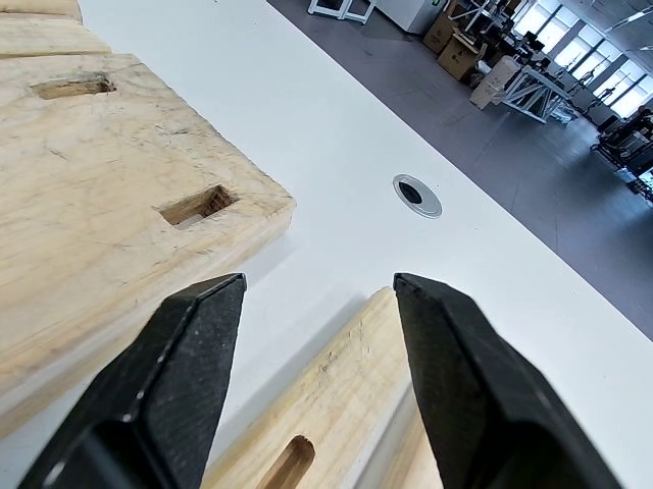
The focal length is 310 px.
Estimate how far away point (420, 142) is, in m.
0.399
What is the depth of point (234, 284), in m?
0.095
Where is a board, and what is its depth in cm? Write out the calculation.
Location: (307, 442)
Opposite edges: (291, 383), (362, 450)
Span in pixels = sqrt((362 - 291)^2 + (450 - 383)^2) = 98 px
True span: about 3.8 cm
Distance = focal length * true span / span in pixels = 310 * 3.8 / 98 = 12.0 cm
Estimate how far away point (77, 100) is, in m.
0.149
